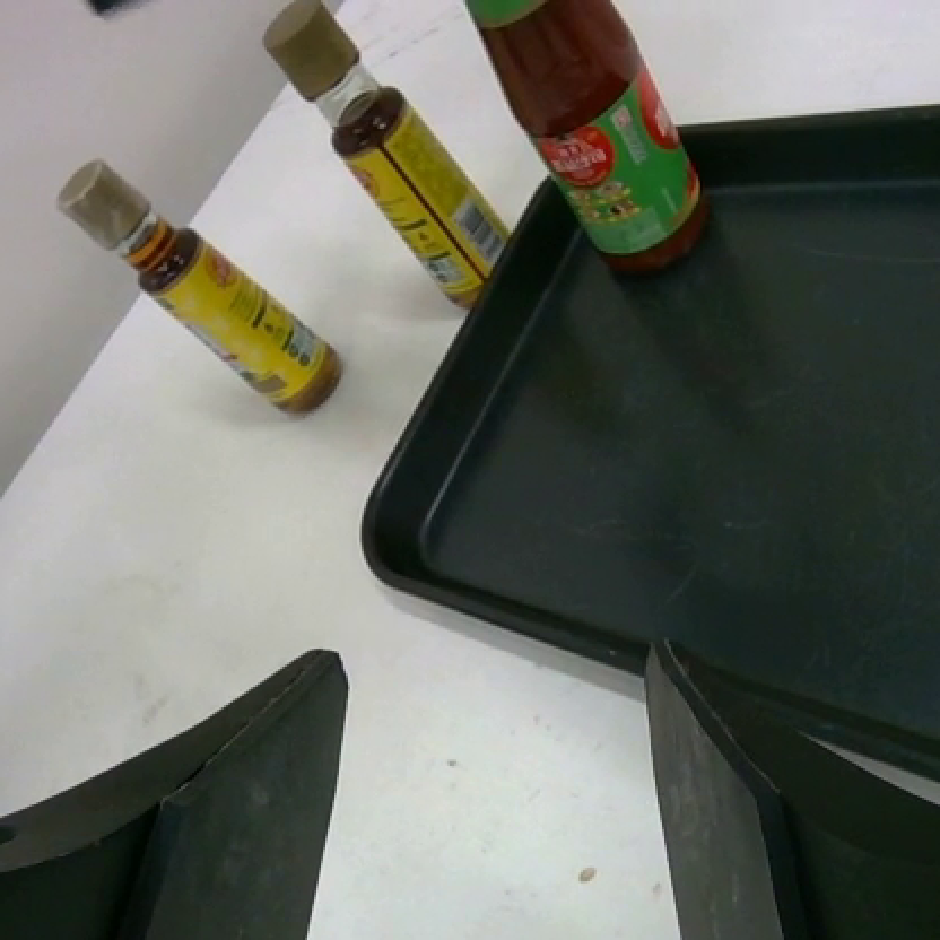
Can you estimate how wide the yellow-labelled bottle @ (265, 344) actually is?
A. 2.1 cm B. 3.5 cm

B.

What's the physical length of the yellow-labelled bottle @ (265, 344)?
A. 29.6 cm B. 15.2 cm

B.

